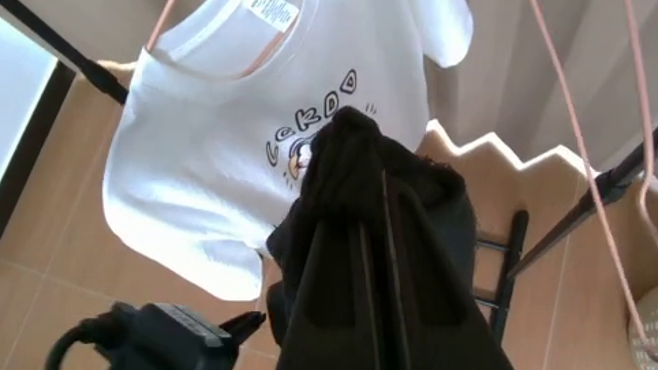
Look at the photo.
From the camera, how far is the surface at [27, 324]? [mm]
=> 1546 mm.
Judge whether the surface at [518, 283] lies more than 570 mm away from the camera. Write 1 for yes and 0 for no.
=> 1
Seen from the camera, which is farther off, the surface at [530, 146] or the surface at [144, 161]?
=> The surface at [530, 146].
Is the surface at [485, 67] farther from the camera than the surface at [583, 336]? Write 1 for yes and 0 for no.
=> 0
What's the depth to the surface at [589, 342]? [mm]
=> 1135 mm.
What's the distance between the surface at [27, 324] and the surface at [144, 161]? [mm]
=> 1536 mm.
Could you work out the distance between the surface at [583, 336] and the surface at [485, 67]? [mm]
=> 754 mm.
